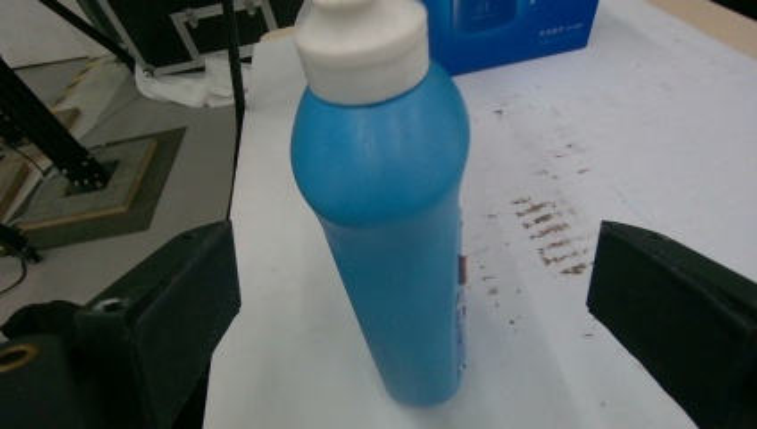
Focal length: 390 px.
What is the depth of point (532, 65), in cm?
41.5
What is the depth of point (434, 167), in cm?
9.5
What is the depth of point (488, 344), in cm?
22.4
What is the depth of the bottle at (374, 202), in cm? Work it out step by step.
True size ≈ 4.0 cm
Endpoints: (307, 202), (457, 202)
Size in the image = 457 − 307 = 150 px
Distance from the camera = focal length × true size ÷ size in the image = 390 × 4.0 ÷ 150 = 10.4 cm
